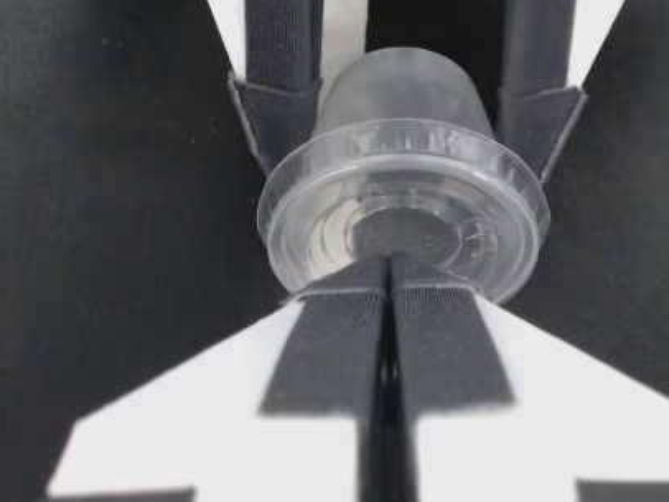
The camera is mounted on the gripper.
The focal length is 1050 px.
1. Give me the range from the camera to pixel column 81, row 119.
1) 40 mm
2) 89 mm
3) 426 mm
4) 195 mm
4
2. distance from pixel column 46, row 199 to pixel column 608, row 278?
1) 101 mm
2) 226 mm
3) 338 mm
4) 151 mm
1
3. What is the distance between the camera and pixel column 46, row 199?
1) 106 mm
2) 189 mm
2
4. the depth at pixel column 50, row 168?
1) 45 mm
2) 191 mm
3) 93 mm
2
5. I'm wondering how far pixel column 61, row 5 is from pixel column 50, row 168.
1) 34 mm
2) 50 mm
1
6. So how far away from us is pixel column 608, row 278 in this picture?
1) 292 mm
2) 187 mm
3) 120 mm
2
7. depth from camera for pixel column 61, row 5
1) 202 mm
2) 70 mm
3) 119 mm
1
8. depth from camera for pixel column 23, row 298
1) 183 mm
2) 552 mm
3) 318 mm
1
